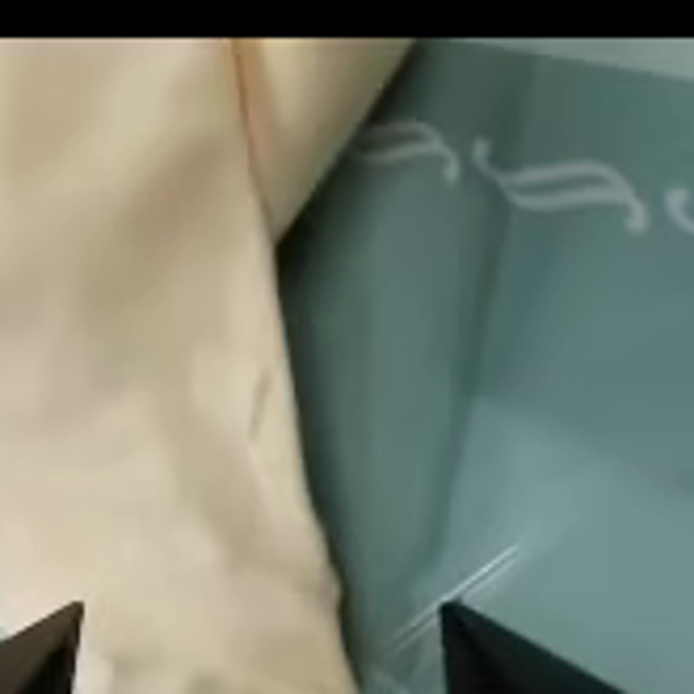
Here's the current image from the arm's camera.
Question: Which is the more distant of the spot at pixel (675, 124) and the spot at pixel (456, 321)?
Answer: the spot at pixel (456, 321)

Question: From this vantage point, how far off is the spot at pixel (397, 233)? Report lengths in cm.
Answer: ~19.2cm

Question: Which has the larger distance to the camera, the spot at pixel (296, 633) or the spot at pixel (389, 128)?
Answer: the spot at pixel (296, 633)

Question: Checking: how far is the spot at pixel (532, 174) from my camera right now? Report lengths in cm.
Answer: ~17.2cm

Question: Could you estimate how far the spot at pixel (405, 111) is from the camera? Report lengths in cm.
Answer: ~18.5cm

